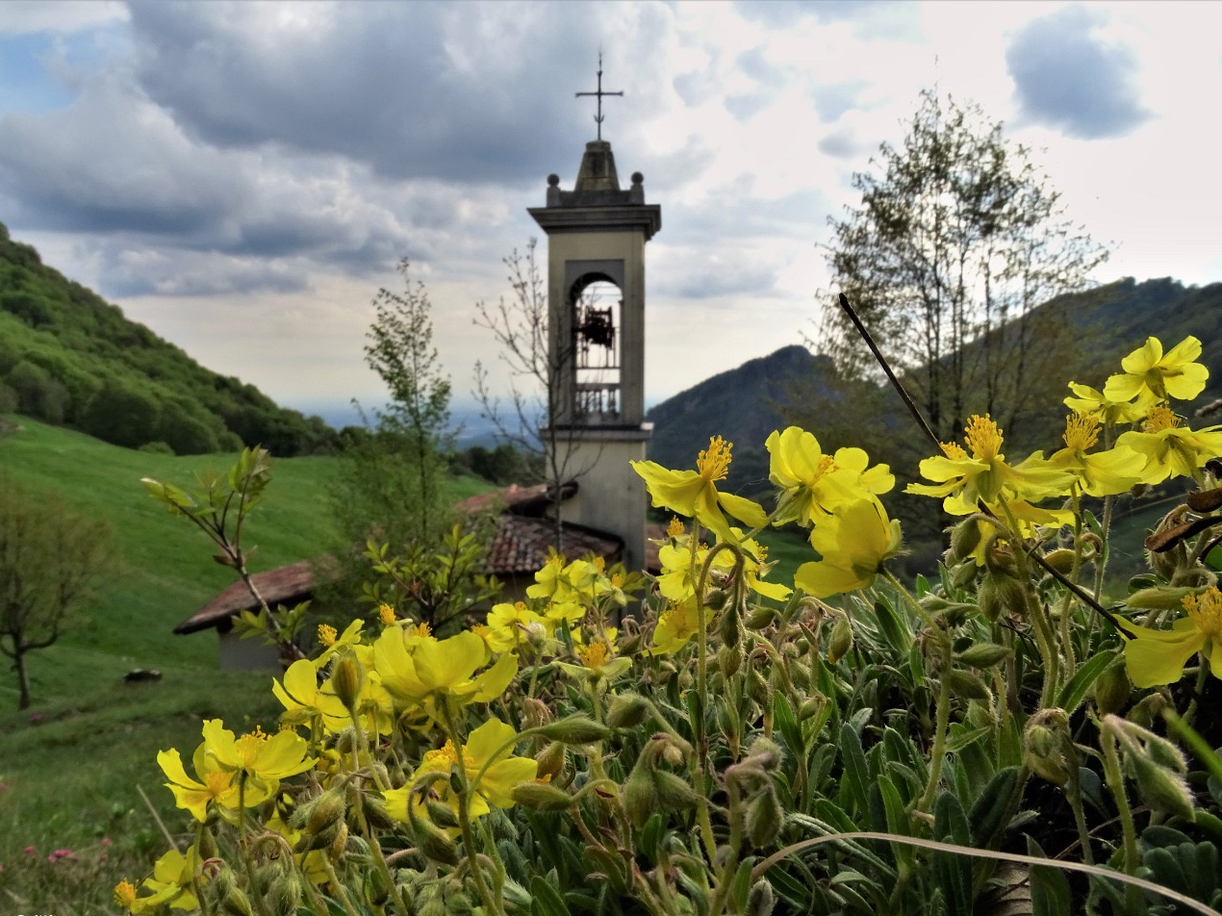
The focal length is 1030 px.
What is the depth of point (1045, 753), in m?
0.160
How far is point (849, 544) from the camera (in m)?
0.168
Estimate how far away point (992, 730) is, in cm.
17.1
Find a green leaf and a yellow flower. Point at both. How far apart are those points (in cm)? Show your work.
Green leaf: pixel (1049, 909), depth ≈ 16.1 cm
Yellow flower: pixel (987, 471), depth ≈ 16.8 cm
Gap in the image plane ≈ 6.9 cm
Depth gap = 16.8 − 16.1 = 0.7 cm
Distance = √(gap in the image plane² + depth gap²) = √(6.9² + 0.7²) = 6.9 cm
